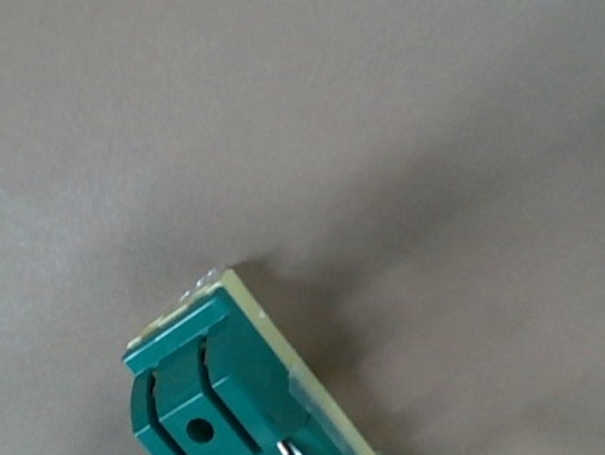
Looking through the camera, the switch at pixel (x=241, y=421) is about 19.8 cm away.
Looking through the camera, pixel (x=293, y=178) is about 22.4 cm away.
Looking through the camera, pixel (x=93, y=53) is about 22.1 cm away.
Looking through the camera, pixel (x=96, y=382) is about 25.4 cm away.
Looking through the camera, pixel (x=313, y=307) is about 23.5 cm away.
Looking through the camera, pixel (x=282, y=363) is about 22.5 cm away.
